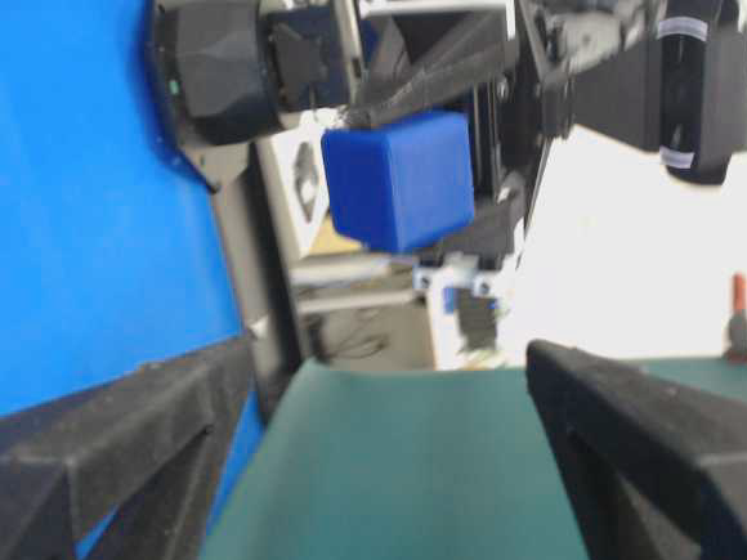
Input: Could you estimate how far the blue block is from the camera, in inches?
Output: 11
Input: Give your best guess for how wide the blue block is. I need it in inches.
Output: 2
